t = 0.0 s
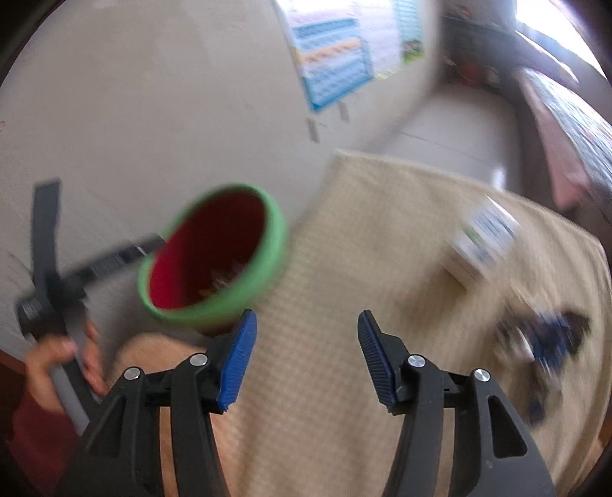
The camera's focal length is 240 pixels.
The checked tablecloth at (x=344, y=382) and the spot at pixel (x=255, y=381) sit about 92 mm from each other.
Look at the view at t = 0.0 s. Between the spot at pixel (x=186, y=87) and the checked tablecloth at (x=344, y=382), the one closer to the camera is the checked tablecloth at (x=344, y=382).
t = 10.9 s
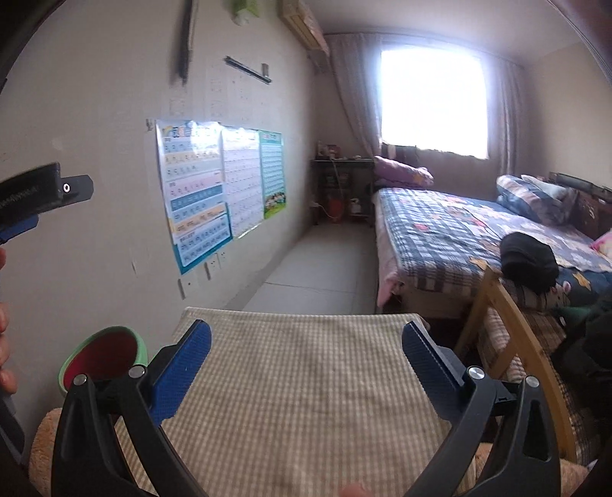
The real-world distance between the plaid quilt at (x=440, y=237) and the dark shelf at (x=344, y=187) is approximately 1925 mm.
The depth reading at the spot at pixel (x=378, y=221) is 1353 mm.
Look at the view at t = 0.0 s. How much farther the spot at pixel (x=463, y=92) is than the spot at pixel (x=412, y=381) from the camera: 1222 mm.
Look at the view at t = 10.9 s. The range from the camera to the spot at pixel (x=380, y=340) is 423 mm.
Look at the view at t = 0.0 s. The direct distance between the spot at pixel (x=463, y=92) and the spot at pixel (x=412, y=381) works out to 2300 mm.
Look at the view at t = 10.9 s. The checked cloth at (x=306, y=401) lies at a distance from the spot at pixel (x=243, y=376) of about 118 mm.
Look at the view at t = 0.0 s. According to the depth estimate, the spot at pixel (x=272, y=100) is 492 mm from the camera.
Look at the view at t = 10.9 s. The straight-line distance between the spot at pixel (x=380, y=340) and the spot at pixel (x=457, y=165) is 2853 mm.
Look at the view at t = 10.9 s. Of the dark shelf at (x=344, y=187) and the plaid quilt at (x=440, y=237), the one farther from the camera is the dark shelf.
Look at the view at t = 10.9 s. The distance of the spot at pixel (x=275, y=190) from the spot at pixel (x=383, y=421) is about 1548 mm.
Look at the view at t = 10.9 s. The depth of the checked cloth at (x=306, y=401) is 312 mm.
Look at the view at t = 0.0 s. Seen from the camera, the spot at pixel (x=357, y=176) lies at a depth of 336 mm.
